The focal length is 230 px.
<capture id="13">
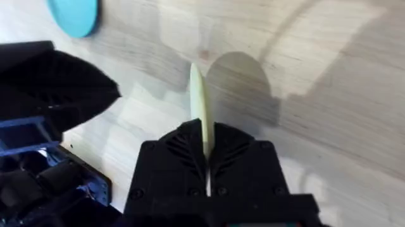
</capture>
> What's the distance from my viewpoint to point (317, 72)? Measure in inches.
Approx. 8.4 inches
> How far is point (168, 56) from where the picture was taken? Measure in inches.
Approx. 11.4 inches
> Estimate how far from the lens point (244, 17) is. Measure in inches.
Approx. 9.0 inches
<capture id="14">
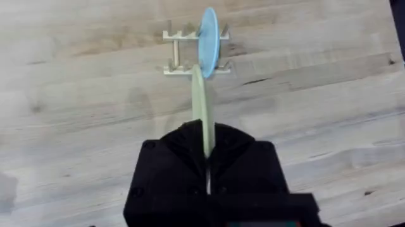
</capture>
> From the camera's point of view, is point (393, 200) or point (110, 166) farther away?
Point (393, 200)
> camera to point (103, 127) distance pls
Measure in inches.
Approx. 16.7 inches
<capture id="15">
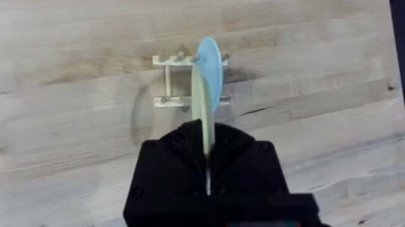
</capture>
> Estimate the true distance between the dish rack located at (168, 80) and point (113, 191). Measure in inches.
Approx. 8.0 inches
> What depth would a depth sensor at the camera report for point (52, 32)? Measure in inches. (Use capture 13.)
Approx. 15.3 inches
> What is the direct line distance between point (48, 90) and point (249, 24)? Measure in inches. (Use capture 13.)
Approx. 7.2 inches
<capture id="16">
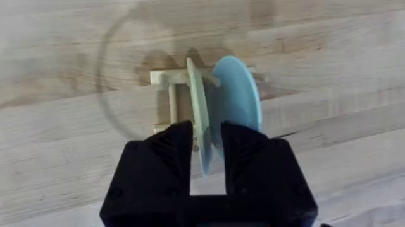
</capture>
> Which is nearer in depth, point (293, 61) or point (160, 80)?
Point (160, 80)
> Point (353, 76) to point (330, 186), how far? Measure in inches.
Approx. 7.0 inches
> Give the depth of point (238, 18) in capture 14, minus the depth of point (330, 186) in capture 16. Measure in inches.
3.9 inches
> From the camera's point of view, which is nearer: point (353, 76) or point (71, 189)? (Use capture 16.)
Point (71, 189)
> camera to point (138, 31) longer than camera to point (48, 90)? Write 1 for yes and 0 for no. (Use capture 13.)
1
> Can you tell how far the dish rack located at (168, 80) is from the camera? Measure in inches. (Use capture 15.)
Approx. 15.1 inches
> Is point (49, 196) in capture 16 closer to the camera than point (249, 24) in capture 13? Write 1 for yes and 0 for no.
0
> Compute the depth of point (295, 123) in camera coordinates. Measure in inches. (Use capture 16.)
Approx. 13.0 inches
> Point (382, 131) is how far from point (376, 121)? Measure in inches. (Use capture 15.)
Approx. 1.0 inches
